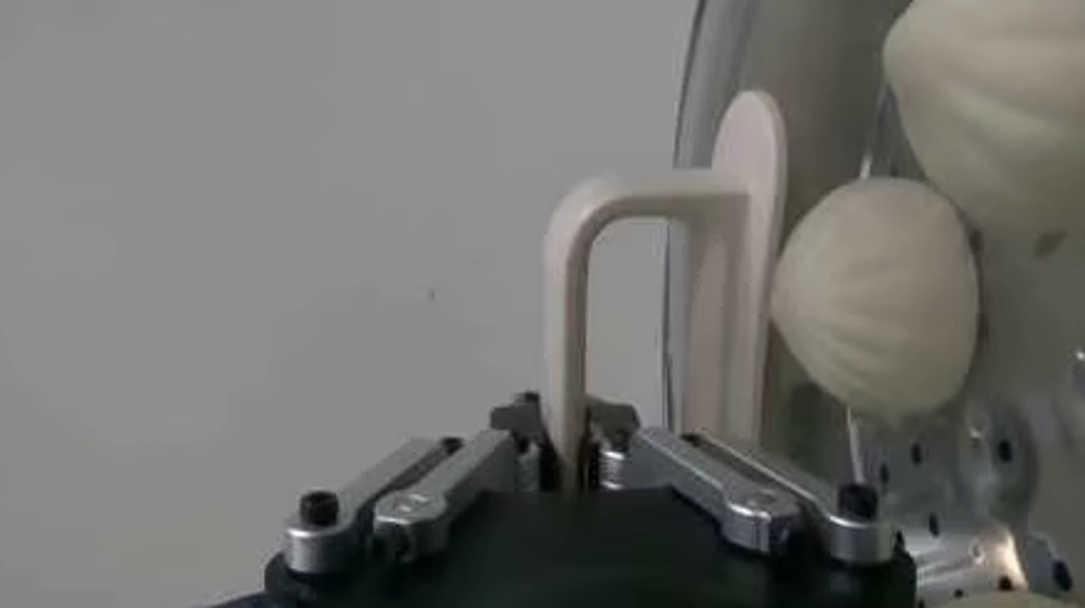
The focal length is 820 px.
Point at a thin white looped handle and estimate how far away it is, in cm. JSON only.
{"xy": [641, 302], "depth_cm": 55.4}
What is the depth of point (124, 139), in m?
0.515
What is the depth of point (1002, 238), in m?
0.233
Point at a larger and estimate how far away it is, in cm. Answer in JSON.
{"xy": [1059, 58], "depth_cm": 16.4}
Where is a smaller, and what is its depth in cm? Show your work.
Location: (873, 295)
Edges: (874, 179), (874, 416)
Apparent size = 416 - 179 = 237 px
Real size ≈ 7.7 cm
Distance from the camera = focal length * real size / apparent size = 820 * 7.7 / 237 = 26.6 cm
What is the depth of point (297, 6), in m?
0.502
